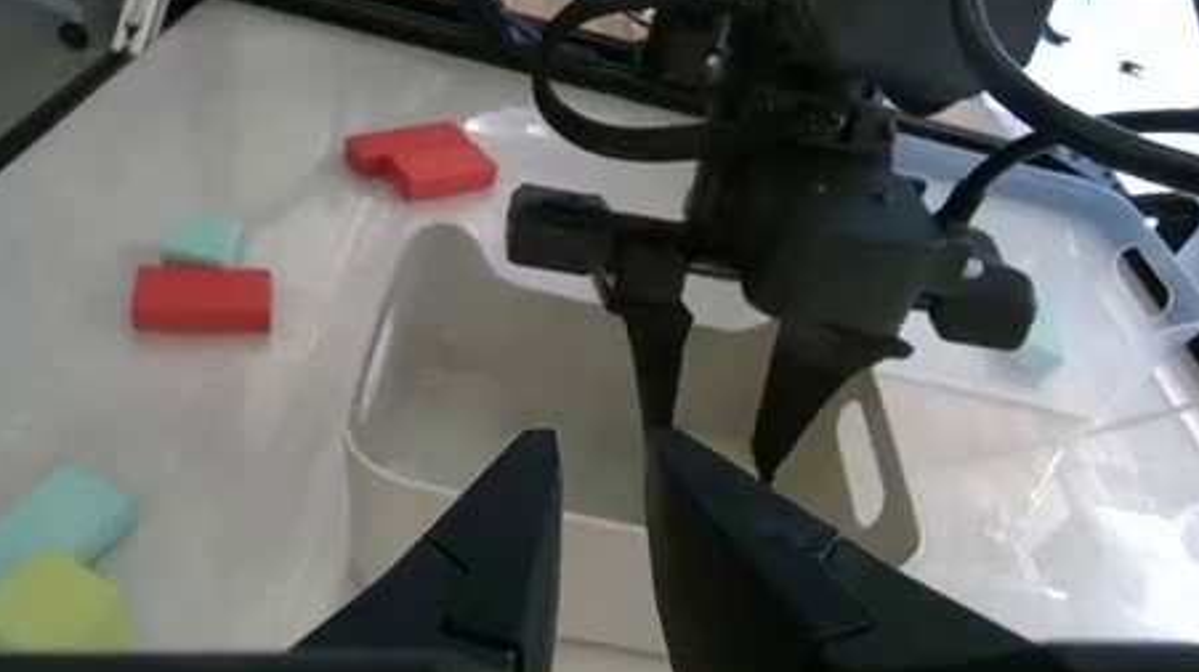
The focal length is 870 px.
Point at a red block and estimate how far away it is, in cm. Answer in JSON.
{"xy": [190, 298], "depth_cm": 38.8}
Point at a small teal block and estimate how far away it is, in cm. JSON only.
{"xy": [203, 243], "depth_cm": 41.5}
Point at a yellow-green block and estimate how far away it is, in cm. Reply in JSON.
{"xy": [54, 612], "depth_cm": 26.0}
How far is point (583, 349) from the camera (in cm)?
39.1
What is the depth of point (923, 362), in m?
0.49
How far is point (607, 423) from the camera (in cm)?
40.1
